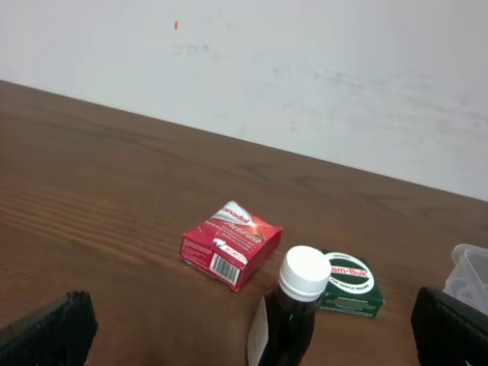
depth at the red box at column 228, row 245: 12.5 inches
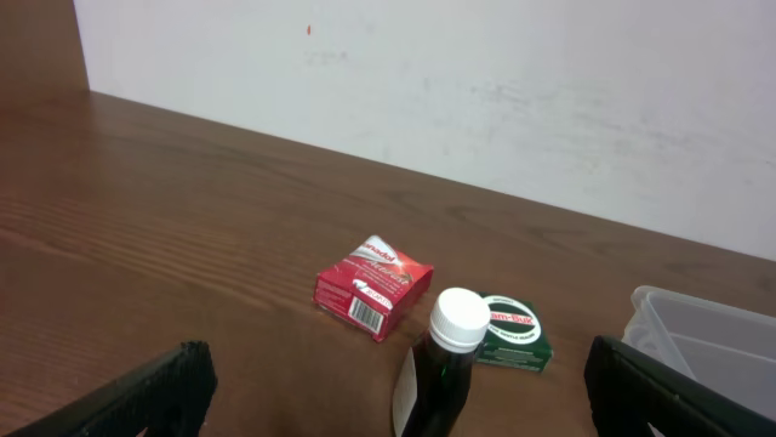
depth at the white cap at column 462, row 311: 8.0 inches
